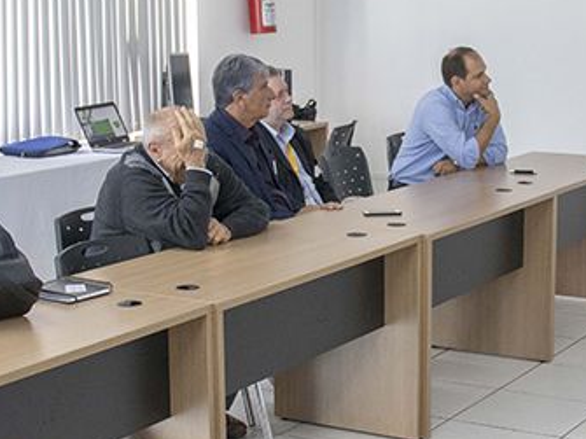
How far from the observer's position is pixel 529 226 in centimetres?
609

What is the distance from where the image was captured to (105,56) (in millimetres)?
8237

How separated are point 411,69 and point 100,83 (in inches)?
101

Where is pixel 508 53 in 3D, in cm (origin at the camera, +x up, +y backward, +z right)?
(112, -943, 146)

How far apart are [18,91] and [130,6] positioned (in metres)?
1.07

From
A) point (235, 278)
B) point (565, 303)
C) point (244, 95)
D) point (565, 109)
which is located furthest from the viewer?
point (565, 109)

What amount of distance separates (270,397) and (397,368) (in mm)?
665

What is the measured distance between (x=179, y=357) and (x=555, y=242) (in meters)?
2.53

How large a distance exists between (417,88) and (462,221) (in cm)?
468

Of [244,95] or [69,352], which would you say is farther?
[244,95]

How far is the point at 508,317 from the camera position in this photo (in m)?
6.11

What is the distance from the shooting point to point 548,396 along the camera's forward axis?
18.3 ft

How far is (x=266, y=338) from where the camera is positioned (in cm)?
447

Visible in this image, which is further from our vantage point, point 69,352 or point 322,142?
point 322,142

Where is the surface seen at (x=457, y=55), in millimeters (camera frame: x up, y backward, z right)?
(766, -6509, 766)

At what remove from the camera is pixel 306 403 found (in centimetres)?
532

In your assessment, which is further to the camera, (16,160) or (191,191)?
(16,160)

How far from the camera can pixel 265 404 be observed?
5.06 m

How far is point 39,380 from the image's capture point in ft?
11.7

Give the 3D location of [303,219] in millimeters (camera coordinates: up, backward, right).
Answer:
(0, -5393, 42)

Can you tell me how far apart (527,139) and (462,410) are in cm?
430

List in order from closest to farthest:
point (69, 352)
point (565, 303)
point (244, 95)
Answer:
point (69, 352) → point (244, 95) → point (565, 303)

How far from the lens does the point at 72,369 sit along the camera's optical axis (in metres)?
3.67
